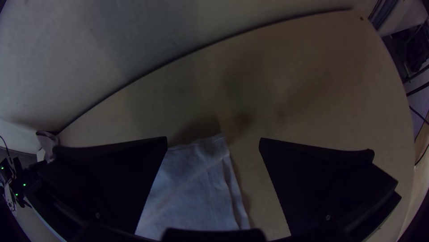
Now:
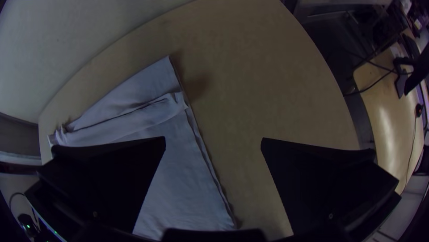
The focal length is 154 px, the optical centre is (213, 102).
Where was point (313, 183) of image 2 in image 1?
on the gripper
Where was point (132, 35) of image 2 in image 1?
[115, 106]
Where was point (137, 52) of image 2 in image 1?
hidden
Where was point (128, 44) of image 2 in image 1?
[110, 128]
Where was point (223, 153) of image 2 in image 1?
out of view
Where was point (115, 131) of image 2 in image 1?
out of view
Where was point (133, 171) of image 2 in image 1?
on the gripper
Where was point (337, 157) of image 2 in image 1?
on the gripper
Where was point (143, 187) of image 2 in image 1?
on the gripper
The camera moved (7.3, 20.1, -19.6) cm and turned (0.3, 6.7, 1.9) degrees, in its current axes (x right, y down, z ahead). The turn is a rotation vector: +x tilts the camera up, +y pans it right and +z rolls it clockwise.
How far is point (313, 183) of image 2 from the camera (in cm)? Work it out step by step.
In image 1: it moves with the camera, so can't triangulate
Depth ≈ 5.0 cm
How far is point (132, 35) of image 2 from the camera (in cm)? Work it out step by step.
In image 1: (115, 106)
Lens distortion: too large to triangulate
Depth ≈ 36.3 cm
